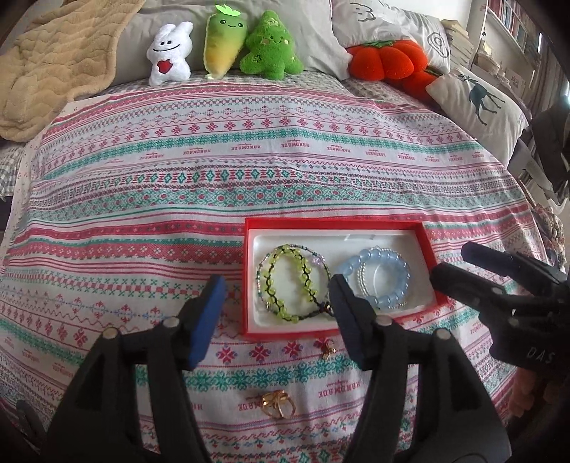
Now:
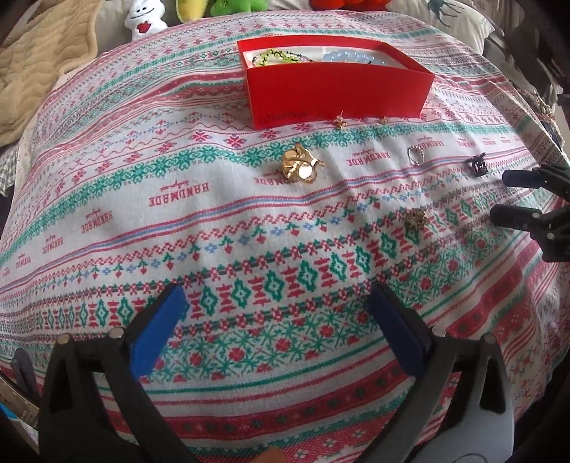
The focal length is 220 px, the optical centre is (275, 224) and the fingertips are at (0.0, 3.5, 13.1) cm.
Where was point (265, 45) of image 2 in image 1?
[278, 226]
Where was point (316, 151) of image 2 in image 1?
[295, 384]
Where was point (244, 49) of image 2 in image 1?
[253, 228]
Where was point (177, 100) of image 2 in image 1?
[172, 263]
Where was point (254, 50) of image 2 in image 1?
[264, 231]
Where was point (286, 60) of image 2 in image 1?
[297, 266]
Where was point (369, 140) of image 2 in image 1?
[348, 370]
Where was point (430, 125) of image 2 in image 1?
[421, 329]
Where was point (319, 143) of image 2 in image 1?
[300, 377]
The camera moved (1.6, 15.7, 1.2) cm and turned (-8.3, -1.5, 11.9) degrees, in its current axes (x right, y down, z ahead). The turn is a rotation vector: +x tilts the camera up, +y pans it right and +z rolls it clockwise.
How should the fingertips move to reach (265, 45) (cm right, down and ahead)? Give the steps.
Match in image 1: (278, 226)
Lens distortion: too large to triangulate
Depth by eye ≈ 16.9 cm
Right of the camera ≈ -1.0 cm
Down from the camera ≈ -18.3 cm
From the fingertips = (right, down, depth) - fingertips = (-1.0, -18.3, 16.9) - (0.0, 3.5, 13.1) = (-1.0, -21.8, 3.8) cm
Would closing now pinch that exact spot? no
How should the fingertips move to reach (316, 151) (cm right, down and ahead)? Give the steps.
Match in image 1: (295, 384)
Lens distortion: too large to triangulate
Depth by eye ≈ 15.1 cm
Right of the camera ≈ 3.0 cm
Down from the camera ≈ -5.3 cm
From the fingertips = (right, down, depth) - fingertips = (3.0, -5.3, 15.1) - (0.0, 3.5, 13.1) = (3.0, -8.8, 2.0) cm
Would closing now pinch that exact spot? no
